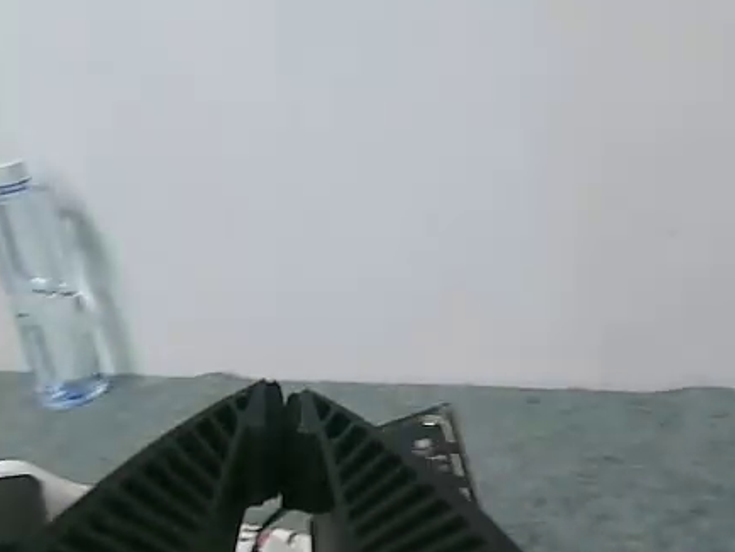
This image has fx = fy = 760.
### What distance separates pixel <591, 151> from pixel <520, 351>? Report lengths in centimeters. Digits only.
17.3

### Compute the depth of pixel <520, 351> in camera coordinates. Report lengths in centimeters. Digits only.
63.0

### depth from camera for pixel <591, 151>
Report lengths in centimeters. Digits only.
55.5

